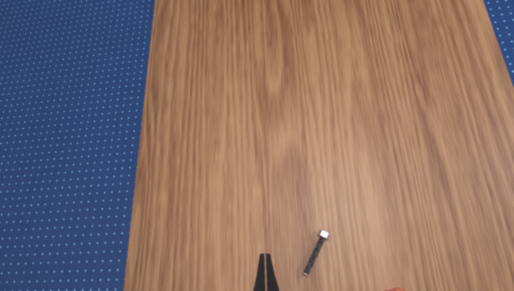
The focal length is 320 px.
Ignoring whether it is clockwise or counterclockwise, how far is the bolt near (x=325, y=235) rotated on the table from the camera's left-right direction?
61°.

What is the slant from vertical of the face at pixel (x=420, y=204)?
90°.

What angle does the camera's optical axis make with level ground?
68°.

